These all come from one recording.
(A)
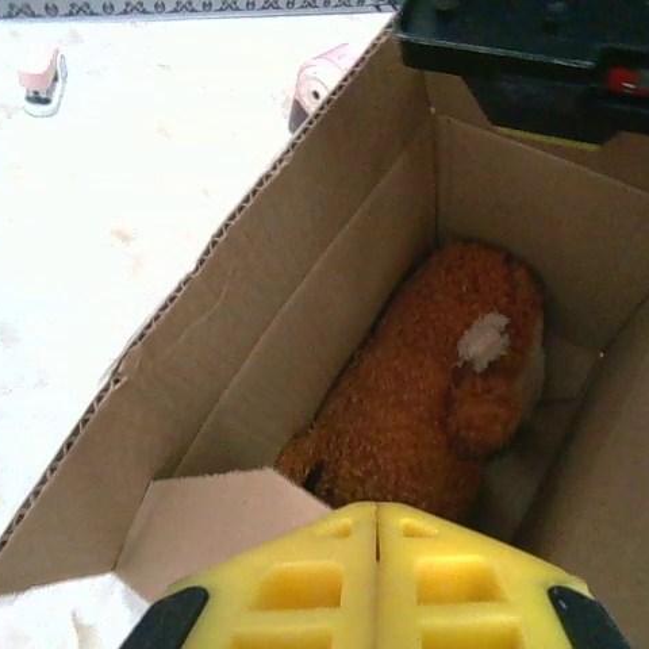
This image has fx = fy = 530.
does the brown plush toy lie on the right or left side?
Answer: right
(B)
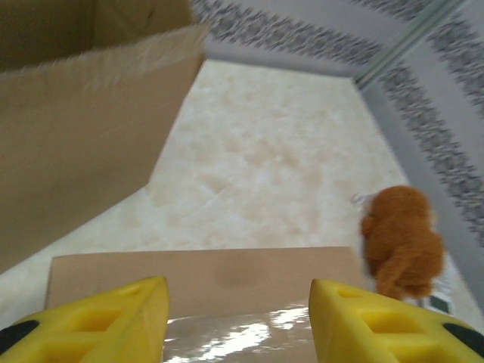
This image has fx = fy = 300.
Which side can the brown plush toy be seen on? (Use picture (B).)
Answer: right
